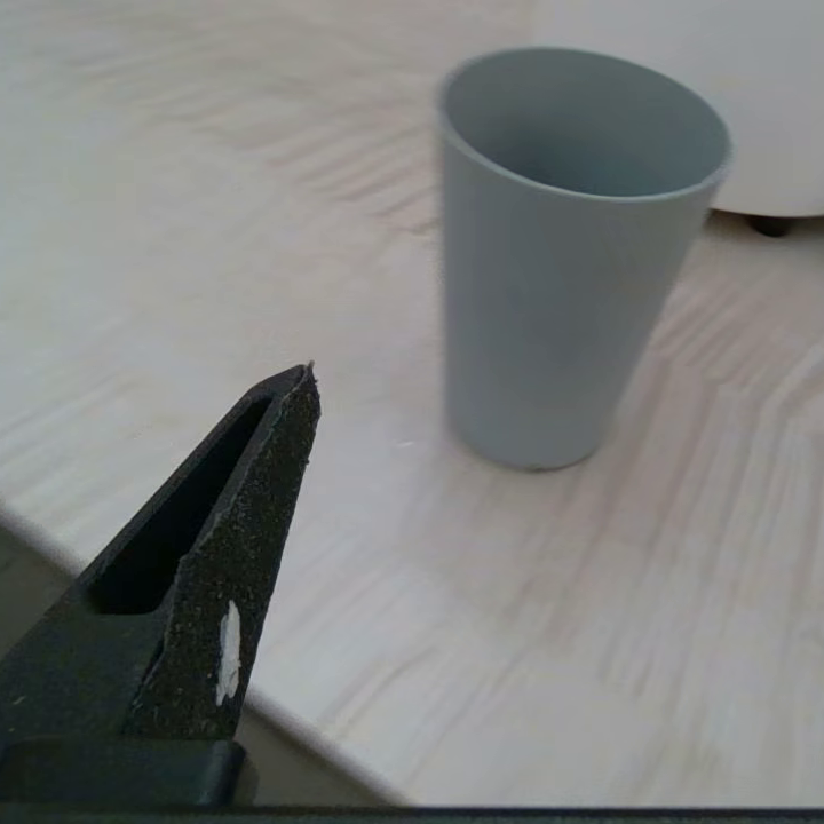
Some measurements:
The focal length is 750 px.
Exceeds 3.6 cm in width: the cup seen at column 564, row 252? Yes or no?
Yes.
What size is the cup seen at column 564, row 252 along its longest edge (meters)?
0.127
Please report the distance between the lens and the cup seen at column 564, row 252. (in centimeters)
18.6
